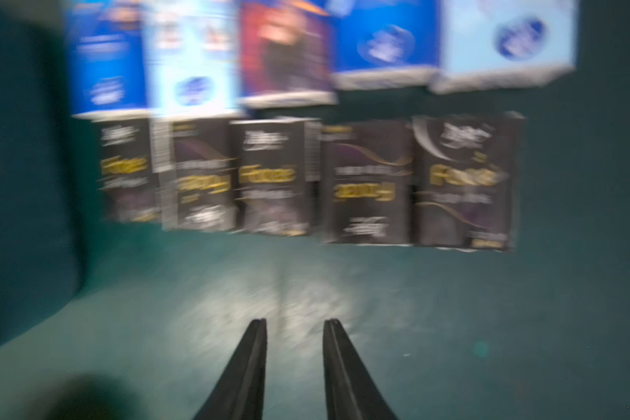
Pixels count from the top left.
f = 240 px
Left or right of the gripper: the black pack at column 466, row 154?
right

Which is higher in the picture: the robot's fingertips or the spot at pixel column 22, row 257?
the spot at pixel column 22, row 257

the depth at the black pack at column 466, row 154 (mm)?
120

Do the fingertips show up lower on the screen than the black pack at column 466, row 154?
yes

